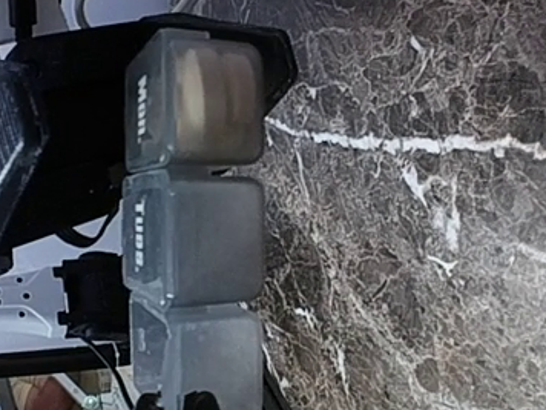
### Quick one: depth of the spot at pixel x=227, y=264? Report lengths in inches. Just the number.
4.1

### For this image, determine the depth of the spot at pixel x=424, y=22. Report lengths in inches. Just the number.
7.6

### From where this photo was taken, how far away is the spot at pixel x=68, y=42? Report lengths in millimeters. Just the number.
166

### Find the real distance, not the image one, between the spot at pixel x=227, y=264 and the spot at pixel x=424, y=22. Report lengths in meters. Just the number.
0.139

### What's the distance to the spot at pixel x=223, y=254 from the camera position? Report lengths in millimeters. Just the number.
102

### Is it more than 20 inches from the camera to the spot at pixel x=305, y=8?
no

